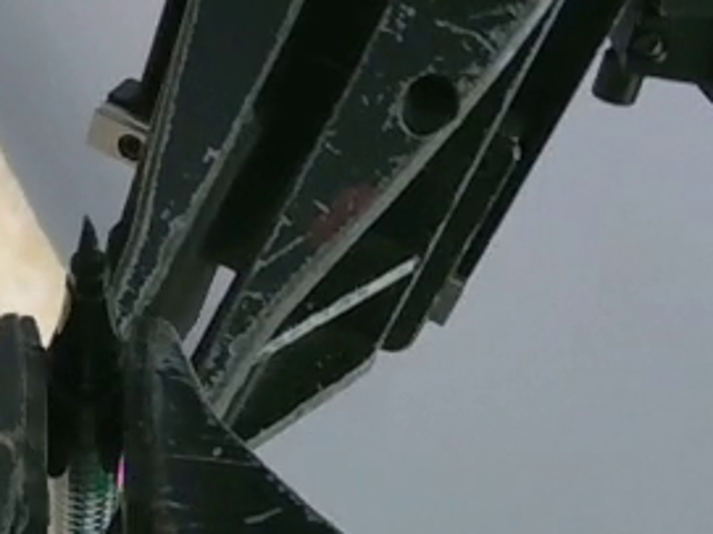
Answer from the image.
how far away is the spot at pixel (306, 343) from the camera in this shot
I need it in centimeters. 20.0
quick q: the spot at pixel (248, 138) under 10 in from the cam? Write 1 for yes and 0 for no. 1
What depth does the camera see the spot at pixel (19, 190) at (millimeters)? 642
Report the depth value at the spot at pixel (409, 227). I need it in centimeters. 20.1
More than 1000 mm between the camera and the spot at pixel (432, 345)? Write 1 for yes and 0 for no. 0
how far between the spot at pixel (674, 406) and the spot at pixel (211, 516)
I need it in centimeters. 67.8
